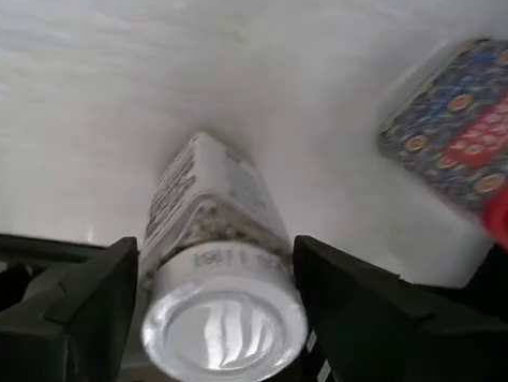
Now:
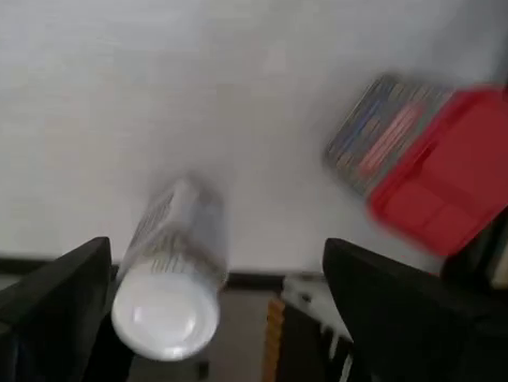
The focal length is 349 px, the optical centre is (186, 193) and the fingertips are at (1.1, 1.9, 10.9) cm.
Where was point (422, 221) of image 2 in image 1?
out of view
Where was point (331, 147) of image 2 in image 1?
[394, 125]
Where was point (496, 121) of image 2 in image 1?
out of view
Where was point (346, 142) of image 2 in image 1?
[422, 119]
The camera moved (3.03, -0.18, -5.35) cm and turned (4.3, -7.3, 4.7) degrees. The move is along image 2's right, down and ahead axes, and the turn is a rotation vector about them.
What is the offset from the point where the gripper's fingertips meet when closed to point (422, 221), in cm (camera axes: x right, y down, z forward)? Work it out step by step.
In image 1: out of view, so can't triangulate
Depth by eye ≈ 14.3 cm
Right of the camera = (x - centre x) · depth / focal length = (422 - 186) · 14.3 / 349 = 9.7 cm
Down from the camera = (y - centre y) · depth / focal length = (221 - 193) · 14.3 / 349 = 1.1 cm
Offset = (right, down, depth) - fingertips = (9.7, 1.1, 14.3) - (1.1, 1.9, 10.9) = (8.6, -0.8, 3.4) cm
Would closing now pinch that exact spot? no
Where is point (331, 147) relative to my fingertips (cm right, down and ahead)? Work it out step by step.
In image 1: (394, 125)
Lens distortion: small
Without the rotation = (394, 125) rotated by (-4.3, 7.3, -4.7) degrees = (450, 127)
Shift in x = 450 - 331 = 119 px
Pixels from centre = 450 - 186 = 264 px
Depth = (focal length · move right - pixels from centre · move ahead) / shift = (349 · 3.03 - 264 · (-5.35)) / 119 = (1057.47 - (-1412.4)) / 119 = 2469.87 / 119 = 20.8 cm
Right of the camera = (x - centre x) · depth / focal length = (331 - 186) · 20.8 / 349 = 8.6 cm
Down from the camera = (y - centre y) · depth / focal length = (147 - 193) · 20.8 / 349 = -2.7 cm
Offset = (right, down, depth) - fingertips = (8.6, -2.7, 20.8) - (1.1, 1.9, 10.9) = (7.5, -4.6, 9.9) cm
Would closing now pinch that exact spot? no
